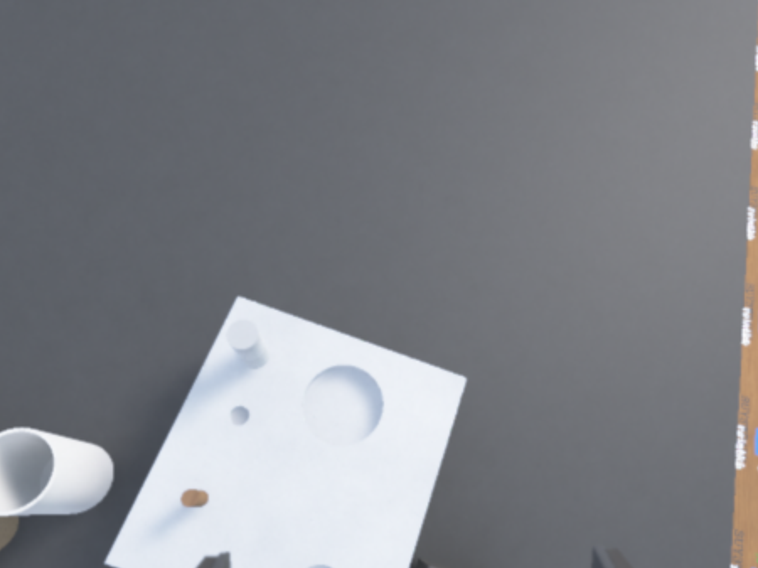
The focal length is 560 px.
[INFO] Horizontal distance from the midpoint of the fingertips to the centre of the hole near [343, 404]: 2.5 inches
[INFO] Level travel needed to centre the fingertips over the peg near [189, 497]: 3.2 inches
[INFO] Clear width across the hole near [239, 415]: 0.4 inches
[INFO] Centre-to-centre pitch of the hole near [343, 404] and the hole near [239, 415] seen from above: 1.9 inches
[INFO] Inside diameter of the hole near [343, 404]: 1.6 inches
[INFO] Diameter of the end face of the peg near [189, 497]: 0.3 inches
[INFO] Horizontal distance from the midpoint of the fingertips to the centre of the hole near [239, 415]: 3.4 inches
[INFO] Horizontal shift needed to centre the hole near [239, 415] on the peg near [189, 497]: 1.5 inches
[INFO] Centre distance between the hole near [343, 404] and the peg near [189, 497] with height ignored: 3.0 inches
